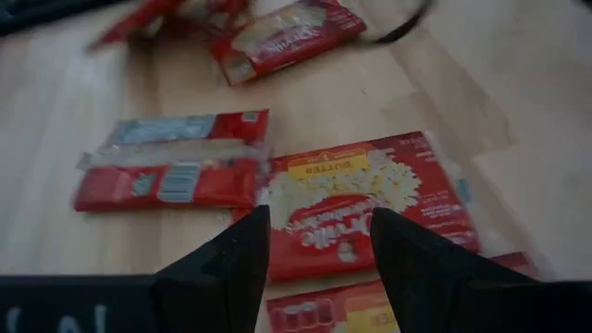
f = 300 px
Q1. Seen from the camera, does reaching the barcode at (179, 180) from its left put the hand between the packet at (299, 31) and the barcode?
1: yes
2: no
A1. 2: no

Q2. After a 90-degree clockwise rotation of the image, is the packet at (299, 31) positioned below or above the barcode?
1: above
2: below
A2. 2: below

Q3. With y measured upward from the image's bottom edge, is the y of the barcode greater than the y of the packet at (299, 31)?
1: no
2: yes
A3. 1: no

Q4. If you crop this photo from the bottom edge upward, is the packet at (299, 31) the last of the two to be cut away, compared with the barcode?
1: yes
2: no
A4. 1: yes

